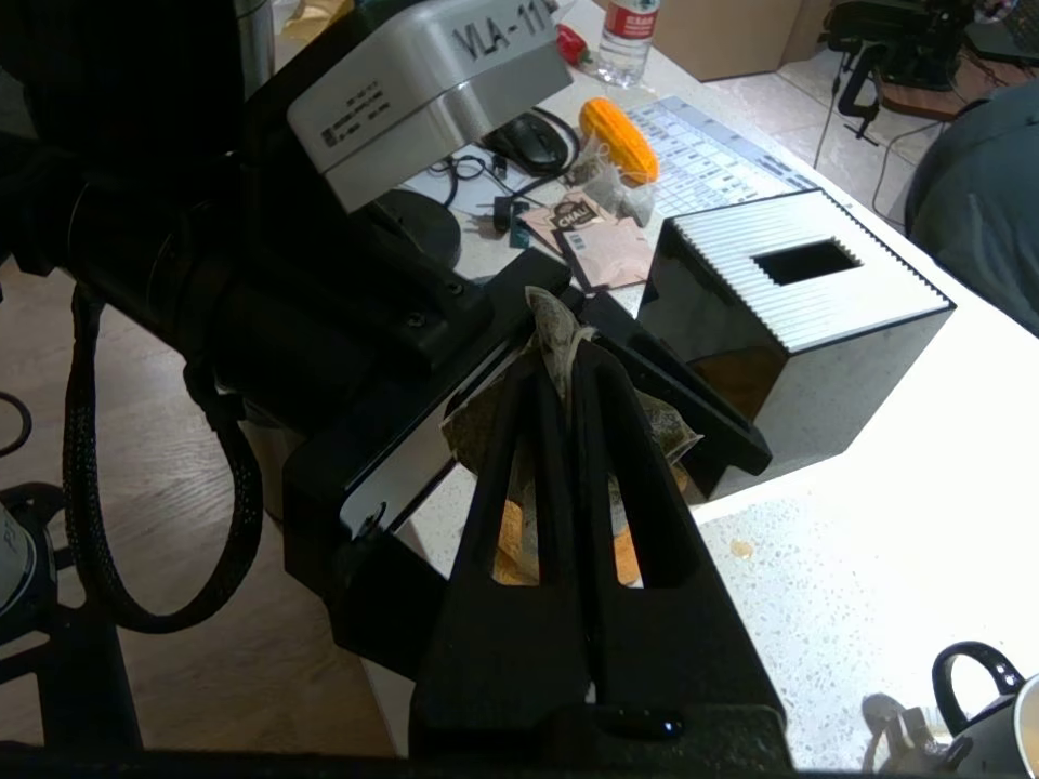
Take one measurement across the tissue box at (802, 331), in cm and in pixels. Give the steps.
Real size ≈ 19.4 cm
Edge pixels: (762, 200), (840, 453)
Apparent size = √((840 - 762)² + (453 - 200)²) = 265 px
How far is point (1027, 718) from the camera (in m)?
0.336
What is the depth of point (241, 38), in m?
0.169
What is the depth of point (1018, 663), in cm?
43.3
